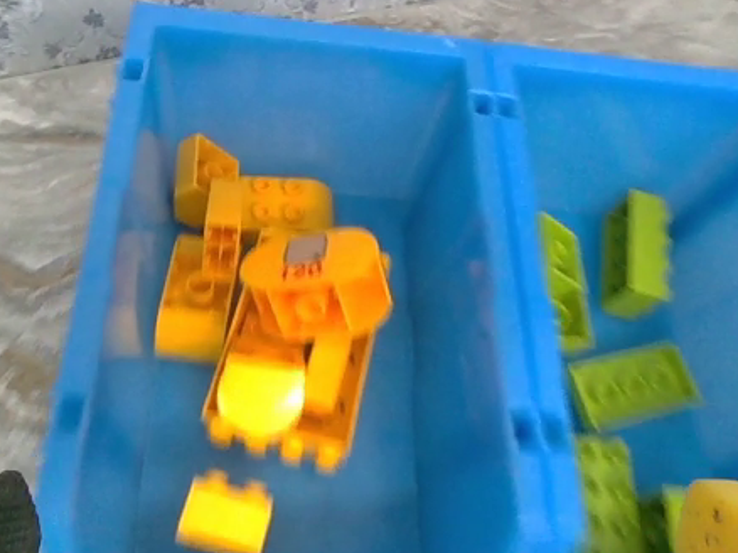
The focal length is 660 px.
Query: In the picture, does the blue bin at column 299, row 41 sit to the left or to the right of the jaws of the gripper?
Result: left
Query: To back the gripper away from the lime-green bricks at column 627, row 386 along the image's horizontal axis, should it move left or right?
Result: left
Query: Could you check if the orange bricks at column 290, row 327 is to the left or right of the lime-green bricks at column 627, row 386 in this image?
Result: left
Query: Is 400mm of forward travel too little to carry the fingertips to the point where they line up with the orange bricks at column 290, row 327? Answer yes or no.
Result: no
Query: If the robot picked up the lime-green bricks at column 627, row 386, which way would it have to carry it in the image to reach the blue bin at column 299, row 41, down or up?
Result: up
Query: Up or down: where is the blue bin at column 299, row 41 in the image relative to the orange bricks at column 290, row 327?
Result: up
